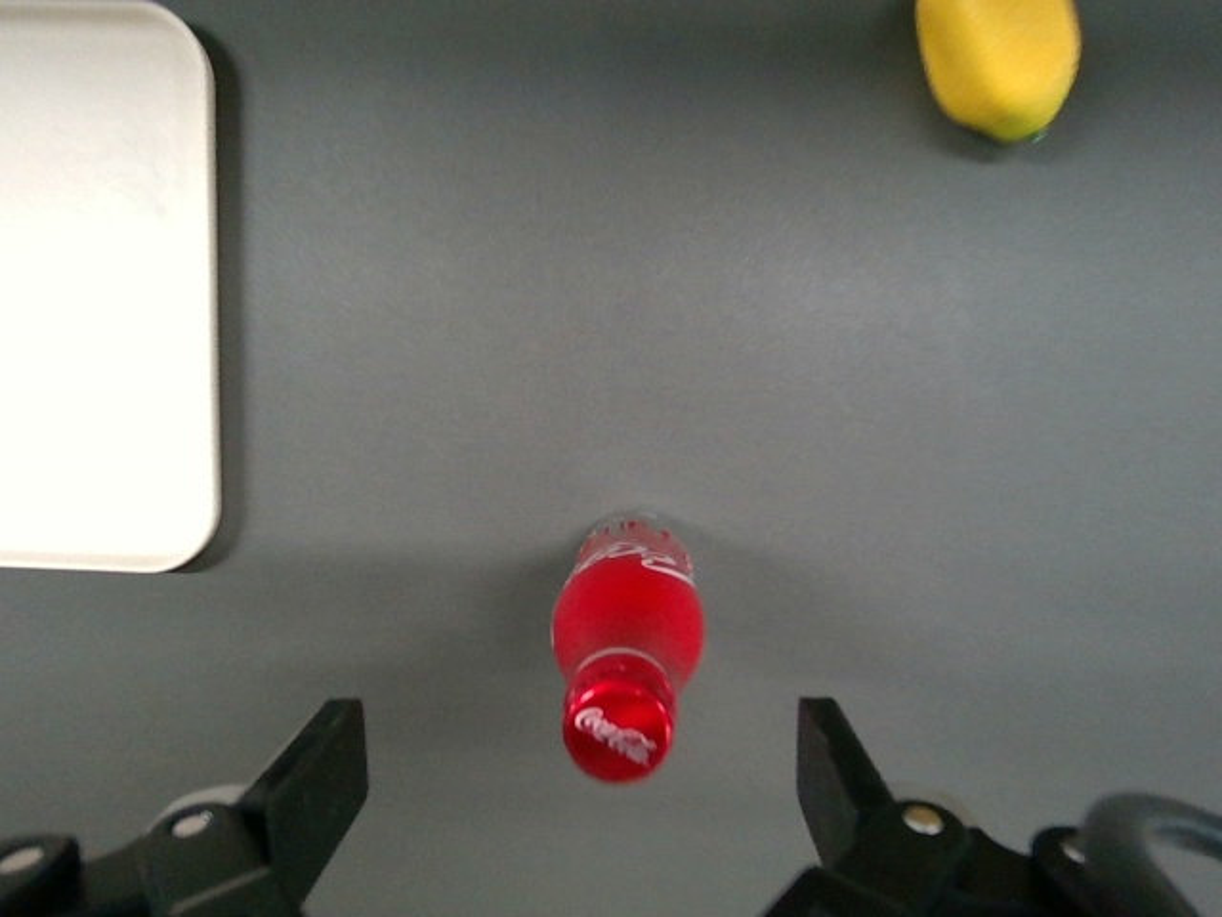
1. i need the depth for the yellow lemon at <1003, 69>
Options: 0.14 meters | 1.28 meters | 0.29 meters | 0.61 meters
0.29 meters
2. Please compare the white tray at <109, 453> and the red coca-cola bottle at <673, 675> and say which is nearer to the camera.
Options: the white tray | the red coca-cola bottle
the red coca-cola bottle
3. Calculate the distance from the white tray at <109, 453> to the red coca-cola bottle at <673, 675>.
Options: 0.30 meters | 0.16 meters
0.30 meters
